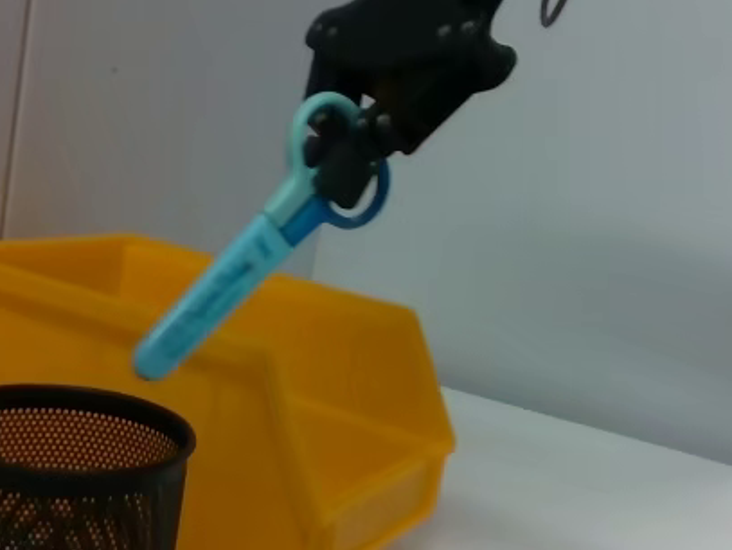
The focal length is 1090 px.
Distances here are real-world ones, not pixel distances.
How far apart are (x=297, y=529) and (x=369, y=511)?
0.048 meters

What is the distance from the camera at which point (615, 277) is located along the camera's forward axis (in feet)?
2.795

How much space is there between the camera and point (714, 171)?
32.23 inches

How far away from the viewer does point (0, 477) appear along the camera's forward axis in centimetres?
31.0

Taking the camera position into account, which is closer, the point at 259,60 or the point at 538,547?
the point at 538,547

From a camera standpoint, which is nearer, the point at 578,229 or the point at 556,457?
the point at 556,457

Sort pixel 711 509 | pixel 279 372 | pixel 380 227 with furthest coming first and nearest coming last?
pixel 380 227
pixel 711 509
pixel 279 372

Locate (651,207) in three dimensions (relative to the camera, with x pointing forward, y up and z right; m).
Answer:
(0.836, 0.051, 0.218)

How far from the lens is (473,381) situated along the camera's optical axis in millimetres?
902

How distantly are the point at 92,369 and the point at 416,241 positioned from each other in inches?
18.57

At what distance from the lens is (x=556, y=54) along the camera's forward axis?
848 mm

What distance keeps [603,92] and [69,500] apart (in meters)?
0.623

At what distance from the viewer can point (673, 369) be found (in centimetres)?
84.4

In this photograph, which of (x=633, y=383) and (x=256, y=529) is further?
(x=633, y=383)

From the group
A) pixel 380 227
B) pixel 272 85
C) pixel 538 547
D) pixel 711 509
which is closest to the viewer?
pixel 538 547

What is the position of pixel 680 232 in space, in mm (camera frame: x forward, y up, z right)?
(831, 32, 238)

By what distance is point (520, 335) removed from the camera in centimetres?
88.3

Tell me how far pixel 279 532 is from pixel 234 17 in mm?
400

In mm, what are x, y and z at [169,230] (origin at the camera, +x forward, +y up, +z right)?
(708, 29, -127)

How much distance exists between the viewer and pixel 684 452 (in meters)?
0.846

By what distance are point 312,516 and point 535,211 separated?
0.491m

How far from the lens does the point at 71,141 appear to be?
1.952 ft

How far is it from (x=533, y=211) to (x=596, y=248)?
5.7cm
